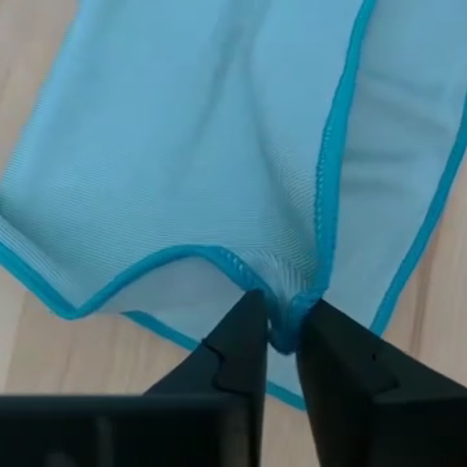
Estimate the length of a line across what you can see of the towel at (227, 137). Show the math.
True size ≈ 20.8 cm
Endpoints: (51, 70), (436, 217)
Size in pixels = √((436 − 51)² + (217 − 70)²) = 412 px
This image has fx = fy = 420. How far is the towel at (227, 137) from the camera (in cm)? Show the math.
Depth = focal length × true size / size in pixels = 420 × 20.8 / 412 = 21.2 cm
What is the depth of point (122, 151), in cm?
20.8
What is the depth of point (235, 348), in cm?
7.2
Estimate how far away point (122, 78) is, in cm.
21.1
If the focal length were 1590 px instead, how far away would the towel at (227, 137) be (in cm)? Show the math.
Depth = focal length × true size / size in pixels = 1590 × 20.8 / 412 = 80.3 cm
